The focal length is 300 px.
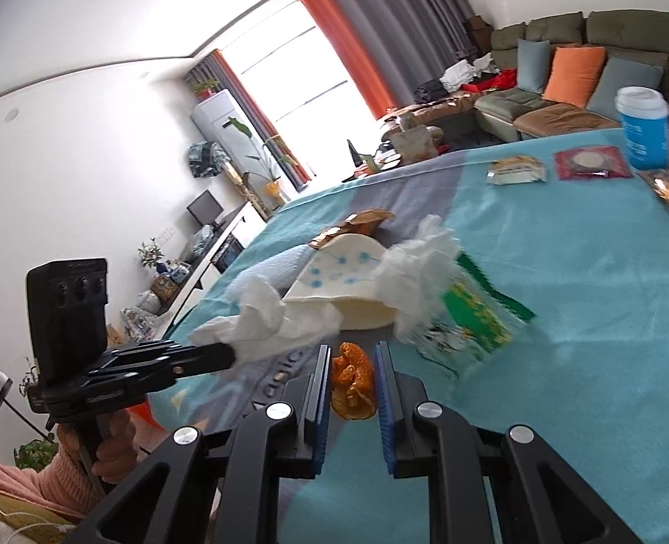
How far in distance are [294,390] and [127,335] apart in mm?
2103

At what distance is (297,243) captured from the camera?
0.405 m

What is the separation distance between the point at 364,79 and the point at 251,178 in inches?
68.33

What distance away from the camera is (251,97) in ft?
10.388

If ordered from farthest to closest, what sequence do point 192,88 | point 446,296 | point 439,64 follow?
point 192,88 → point 439,64 → point 446,296

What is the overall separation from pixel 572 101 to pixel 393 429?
1.745 metres

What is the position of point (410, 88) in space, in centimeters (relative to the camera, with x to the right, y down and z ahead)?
(84.2, -213.7, 297.9)

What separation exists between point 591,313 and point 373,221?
0.224 metres

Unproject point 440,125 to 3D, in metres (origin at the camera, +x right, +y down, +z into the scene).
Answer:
(0.780, -1.104, 1.992)

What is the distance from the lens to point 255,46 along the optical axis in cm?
295.8

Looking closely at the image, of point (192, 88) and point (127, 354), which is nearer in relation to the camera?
point (127, 354)

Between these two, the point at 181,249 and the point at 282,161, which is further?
the point at 282,161

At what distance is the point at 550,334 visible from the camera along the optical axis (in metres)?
0.131

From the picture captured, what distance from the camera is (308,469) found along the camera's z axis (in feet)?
0.215

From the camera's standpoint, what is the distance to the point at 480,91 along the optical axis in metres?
1.867

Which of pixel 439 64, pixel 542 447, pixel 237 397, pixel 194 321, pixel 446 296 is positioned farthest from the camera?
pixel 439 64

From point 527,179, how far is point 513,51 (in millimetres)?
2433

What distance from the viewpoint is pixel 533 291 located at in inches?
6.20

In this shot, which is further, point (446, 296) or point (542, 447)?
point (446, 296)

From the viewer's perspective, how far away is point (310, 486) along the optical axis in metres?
0.141

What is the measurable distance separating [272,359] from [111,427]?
0.157 metres

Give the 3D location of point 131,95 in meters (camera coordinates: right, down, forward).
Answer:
(-2.136, -1.832, 2.219)

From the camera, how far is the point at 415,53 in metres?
2.701
